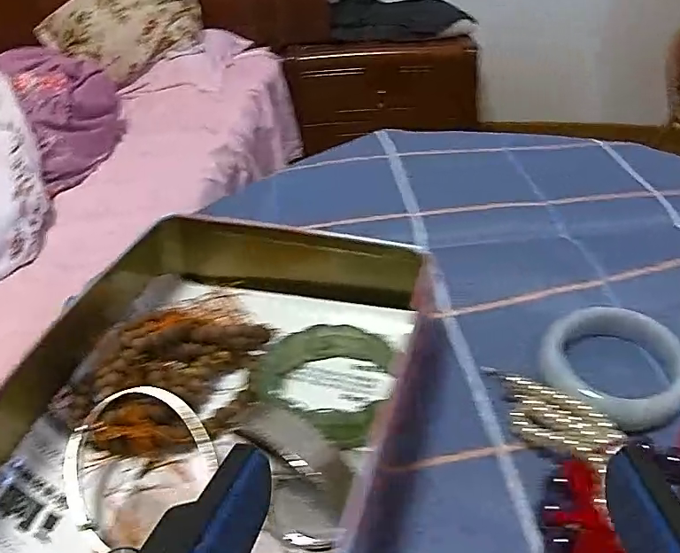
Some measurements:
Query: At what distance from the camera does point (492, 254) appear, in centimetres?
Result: 30.9 cm
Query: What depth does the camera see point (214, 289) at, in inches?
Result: 11.7 in
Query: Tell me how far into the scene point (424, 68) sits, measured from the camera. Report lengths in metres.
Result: 1.393 m
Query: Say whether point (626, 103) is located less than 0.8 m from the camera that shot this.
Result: no
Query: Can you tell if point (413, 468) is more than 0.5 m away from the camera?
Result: no
